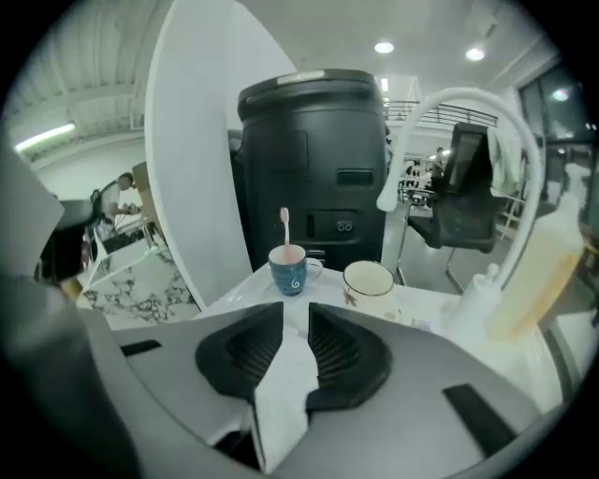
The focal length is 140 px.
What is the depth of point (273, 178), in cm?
45.4
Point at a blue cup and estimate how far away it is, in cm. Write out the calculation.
Position in the image: (290, 277)
Edges: (274, 280), (306, 254)
Size in pixels = √((306 - 274)² + (280 - 254)²) = 41 px
Physical size ≈ 8.1 cm
Depth = focal length × physical size / size in pixels = 140 × 8.1 / 41 = 27.7 cm
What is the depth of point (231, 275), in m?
0.50
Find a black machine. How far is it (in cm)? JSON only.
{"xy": [311, 155], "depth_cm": 39.9}
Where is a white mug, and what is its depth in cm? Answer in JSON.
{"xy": [369, 283], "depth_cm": 18.5}
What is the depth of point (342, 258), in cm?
50.9
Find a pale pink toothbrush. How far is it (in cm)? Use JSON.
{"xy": [284, 210], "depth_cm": 31.0}
